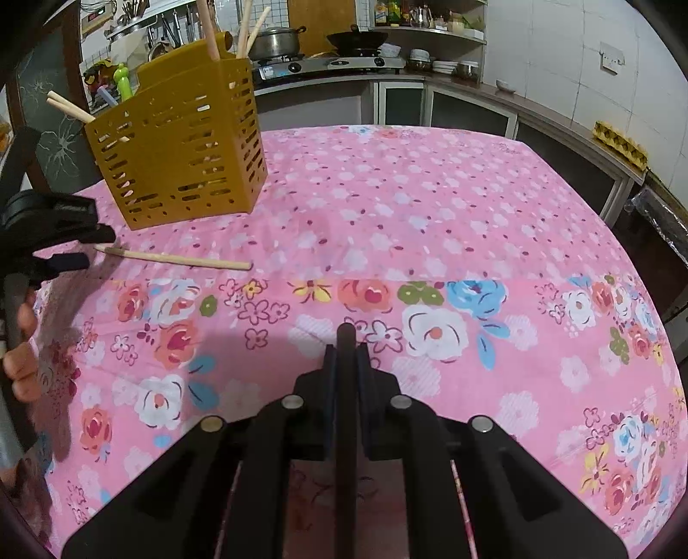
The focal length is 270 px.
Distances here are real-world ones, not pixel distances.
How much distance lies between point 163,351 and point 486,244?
0.228m

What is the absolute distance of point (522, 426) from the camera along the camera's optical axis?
94 millimetres

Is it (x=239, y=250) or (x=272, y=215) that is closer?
(x=239, y=250)

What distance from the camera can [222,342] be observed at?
131 millimetres

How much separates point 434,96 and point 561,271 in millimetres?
1284

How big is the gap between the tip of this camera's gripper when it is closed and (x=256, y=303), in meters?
0.061

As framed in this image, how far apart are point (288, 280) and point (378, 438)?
111mm

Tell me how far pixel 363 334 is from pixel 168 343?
0.378 ft

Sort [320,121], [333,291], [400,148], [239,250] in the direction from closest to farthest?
[333,291] < [239,250] < [400,148] < [320,121]

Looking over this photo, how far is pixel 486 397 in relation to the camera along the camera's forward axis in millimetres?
107

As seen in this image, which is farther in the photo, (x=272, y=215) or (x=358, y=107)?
(x=358, y=107)

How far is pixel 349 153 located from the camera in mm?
271

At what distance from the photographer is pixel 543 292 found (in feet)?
0.475

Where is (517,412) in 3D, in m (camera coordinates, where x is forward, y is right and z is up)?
(0.100, 0.086, -0.064)

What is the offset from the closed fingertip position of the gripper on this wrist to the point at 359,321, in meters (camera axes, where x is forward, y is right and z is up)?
(0.009, 0.007, 0.016)

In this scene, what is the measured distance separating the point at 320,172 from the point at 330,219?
7.8 cm

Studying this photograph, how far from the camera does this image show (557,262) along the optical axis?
0.162 m

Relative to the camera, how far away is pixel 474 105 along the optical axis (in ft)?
2.833

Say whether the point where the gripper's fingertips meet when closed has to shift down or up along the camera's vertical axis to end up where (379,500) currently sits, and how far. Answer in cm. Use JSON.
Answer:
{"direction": "down", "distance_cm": 5.3}

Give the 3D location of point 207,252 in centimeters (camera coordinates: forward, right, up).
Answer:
(17.7, -10.2, 2.2)

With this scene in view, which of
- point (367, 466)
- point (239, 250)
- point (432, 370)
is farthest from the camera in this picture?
point (239, 250)

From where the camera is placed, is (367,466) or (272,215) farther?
(272,215)

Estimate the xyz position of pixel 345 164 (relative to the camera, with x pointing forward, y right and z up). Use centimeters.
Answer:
(25.3, 0.0, 12.1)

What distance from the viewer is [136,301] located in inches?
5.90

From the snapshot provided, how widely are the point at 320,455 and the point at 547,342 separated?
5.55 inches

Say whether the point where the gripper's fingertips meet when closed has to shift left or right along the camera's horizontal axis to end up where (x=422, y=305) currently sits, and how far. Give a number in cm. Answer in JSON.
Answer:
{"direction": "right", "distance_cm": 4.2}

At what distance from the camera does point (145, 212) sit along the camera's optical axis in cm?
19.7
